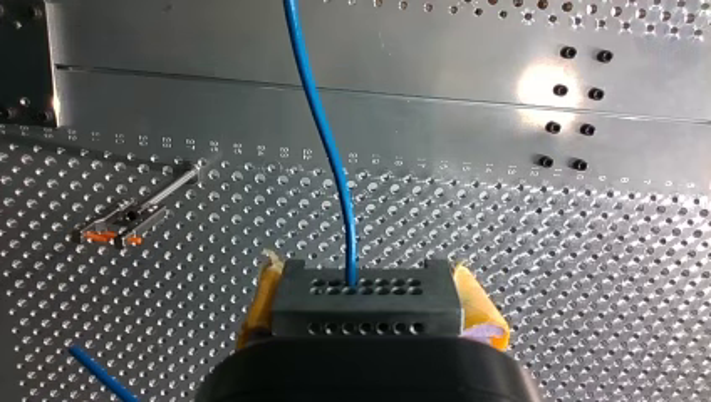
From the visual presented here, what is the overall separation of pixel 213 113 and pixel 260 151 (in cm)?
5.0

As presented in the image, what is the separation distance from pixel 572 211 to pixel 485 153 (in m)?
0.098

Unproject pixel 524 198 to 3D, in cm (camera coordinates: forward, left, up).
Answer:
(45.1, -14.9, 1.5)

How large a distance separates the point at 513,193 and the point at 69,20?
1.295ft

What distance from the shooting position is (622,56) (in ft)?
1.358

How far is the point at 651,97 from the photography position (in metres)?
0.425

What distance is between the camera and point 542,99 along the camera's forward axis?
0.424m

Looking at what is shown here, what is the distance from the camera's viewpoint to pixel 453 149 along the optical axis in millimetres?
437

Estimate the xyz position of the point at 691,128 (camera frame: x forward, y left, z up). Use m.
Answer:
(0.433, -0.285, 0.074)

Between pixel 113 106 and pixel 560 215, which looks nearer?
pixel 113 106

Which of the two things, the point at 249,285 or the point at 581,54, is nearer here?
the point at 581,54

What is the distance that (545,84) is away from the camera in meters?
0.420

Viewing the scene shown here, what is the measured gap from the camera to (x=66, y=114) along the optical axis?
1.394 ft

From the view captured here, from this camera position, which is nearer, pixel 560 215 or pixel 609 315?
pixel 560 215

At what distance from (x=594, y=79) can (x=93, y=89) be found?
16.31 inches

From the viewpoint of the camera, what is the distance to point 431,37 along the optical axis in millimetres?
408

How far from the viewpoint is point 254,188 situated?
446 mm
